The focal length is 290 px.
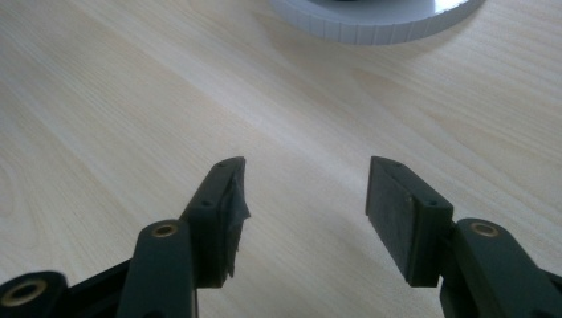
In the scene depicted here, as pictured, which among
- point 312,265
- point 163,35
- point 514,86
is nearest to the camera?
point 312,265

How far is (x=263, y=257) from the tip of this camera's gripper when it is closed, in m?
0.054

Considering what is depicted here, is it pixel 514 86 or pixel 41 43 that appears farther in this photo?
pixel 41 43

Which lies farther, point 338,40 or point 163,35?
point 163,35

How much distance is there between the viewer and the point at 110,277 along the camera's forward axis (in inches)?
2.47

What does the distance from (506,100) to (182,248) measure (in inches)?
7.15

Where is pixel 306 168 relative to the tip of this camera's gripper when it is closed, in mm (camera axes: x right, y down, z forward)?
(5, -1, 44)

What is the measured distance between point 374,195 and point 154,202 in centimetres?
11.9

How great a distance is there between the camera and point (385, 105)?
16.5 centimetres

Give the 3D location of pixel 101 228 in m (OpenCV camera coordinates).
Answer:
(-0.098, 0.038, 0.157)

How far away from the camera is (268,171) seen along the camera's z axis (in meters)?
0.158

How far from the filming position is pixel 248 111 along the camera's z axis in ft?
0.569

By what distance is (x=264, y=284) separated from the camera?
137 mm

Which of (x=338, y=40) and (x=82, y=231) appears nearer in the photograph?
(x=82, y=231)

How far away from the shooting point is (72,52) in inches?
8.24

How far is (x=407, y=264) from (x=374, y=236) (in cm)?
6.4

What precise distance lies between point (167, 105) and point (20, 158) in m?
0.099

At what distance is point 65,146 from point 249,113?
0.119 metres

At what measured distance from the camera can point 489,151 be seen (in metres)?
0.148

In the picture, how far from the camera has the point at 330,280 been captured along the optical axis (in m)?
0.135

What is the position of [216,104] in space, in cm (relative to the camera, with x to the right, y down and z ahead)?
(-3.9, -3.4, 17.8)

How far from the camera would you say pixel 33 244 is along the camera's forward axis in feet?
0.520

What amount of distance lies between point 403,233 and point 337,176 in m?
0.075

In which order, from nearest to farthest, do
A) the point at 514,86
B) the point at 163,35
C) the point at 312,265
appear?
the point at 312,265 → the point at 514,86 → the point at 163,35

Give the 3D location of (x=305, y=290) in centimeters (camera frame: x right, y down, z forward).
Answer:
(1.2, 6.2, 13.4)

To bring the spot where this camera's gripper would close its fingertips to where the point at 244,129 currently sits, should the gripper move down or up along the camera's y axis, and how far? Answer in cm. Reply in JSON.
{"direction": "up", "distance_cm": 2.4}

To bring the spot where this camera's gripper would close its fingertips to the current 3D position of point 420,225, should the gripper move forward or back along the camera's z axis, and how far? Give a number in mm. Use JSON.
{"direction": "back", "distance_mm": 41}
